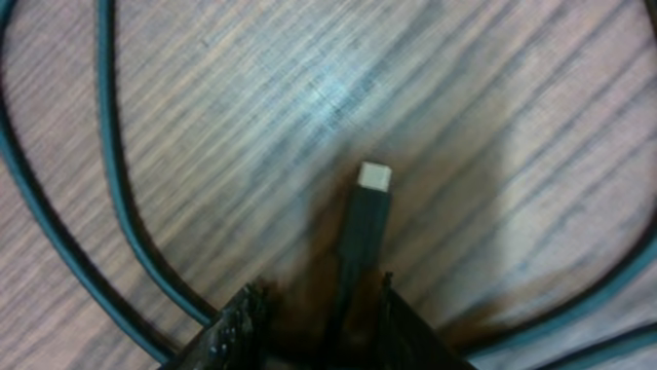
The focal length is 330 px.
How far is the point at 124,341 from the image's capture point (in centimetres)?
10.9

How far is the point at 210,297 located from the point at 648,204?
13.0 cm

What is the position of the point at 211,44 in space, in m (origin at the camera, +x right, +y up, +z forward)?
(-0.035, 0.043, 0.102)

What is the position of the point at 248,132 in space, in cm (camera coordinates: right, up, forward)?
(-2.3, 1.6, 10.2)

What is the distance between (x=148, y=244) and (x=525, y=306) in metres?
0.116

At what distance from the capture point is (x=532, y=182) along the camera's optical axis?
0.095 m

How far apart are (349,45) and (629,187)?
0.089 m

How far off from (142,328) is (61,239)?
3.9 cm

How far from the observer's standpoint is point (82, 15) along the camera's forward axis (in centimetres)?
10.5

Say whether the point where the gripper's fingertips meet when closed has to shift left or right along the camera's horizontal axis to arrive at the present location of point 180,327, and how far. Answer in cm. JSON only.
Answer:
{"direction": "left", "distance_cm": 4.7}

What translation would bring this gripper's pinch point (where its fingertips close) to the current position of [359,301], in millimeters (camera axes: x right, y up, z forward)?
(10, -1, 5)

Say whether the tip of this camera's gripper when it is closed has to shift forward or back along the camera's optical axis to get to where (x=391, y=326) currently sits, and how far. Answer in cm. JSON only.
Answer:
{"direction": "back", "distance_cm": 1.8}

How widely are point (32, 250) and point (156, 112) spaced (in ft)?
0.211

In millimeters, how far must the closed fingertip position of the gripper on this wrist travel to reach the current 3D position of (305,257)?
15

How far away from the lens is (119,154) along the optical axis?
0.345 ft

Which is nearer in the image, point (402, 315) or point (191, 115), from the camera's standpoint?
point (402, 315)

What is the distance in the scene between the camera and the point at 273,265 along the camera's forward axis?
10.3cm

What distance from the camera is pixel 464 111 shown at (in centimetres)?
9.6

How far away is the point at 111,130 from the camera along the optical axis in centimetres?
10.4

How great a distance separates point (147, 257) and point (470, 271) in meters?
0.099

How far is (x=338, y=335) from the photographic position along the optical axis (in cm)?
10.0

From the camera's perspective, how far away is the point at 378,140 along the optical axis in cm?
9.8

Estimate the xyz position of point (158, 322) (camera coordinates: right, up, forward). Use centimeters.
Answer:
(-5.4, -4.5, 10.7)

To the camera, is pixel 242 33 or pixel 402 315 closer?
pixel 402 315

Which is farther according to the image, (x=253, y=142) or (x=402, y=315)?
(x=253, y=142)
